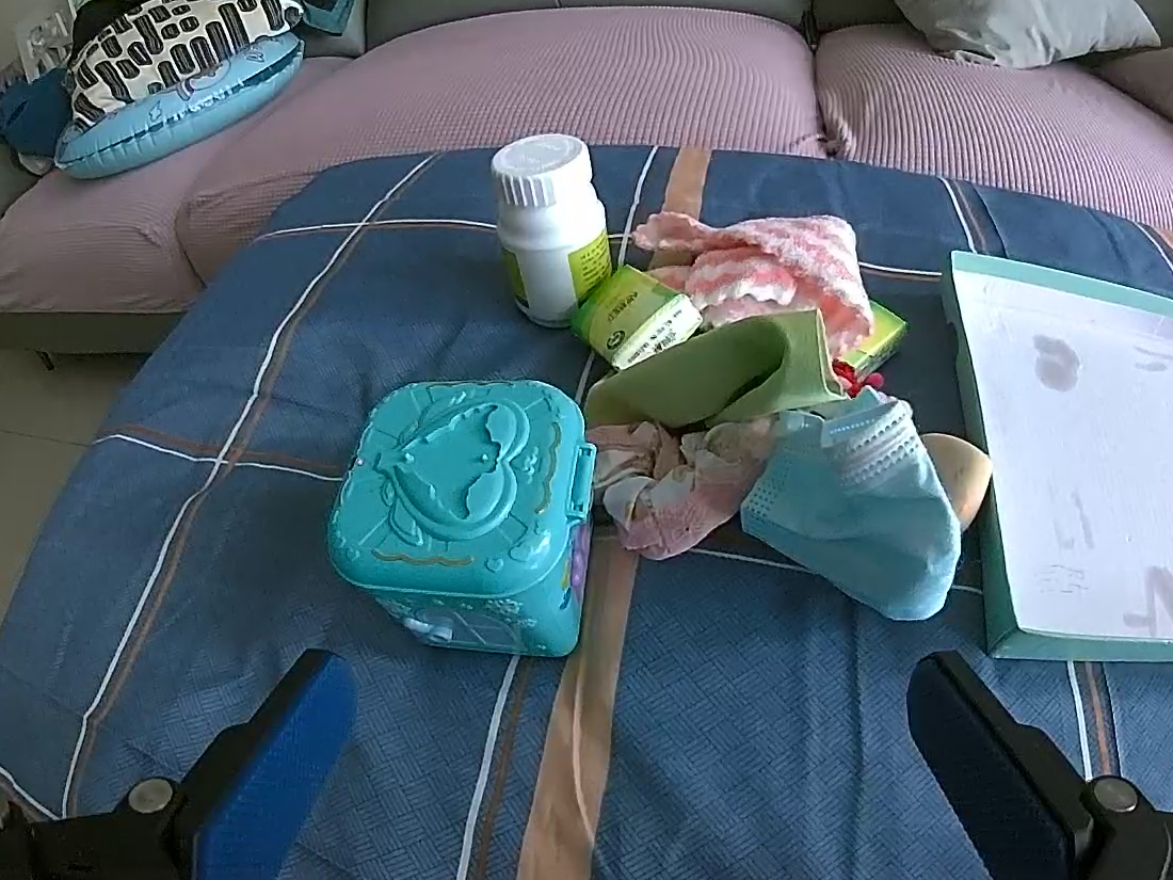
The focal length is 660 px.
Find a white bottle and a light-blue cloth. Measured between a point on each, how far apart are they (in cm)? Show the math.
White bottle: pixel (556, 246), depth: about 32.2 cm
Light-blue cloth: pixel (852, 501), depth: about 19.3 cm
Gap in the image plane: about 16.3 cm
Depth gap = 32.2 - 19.3 = 12.9 cm
Total distance = sqrt(gap in the image plane^2 + depth gap^2) = sqrt(16.3^2 + 12.9^2) = 20.8 cm
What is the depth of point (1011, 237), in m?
0.389
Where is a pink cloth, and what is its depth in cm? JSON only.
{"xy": [1054, 131], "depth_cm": 50.5}
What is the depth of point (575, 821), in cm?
20.4
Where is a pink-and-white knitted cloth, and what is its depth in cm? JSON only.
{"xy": [775, 261], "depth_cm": 30.7}
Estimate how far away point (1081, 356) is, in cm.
31.4
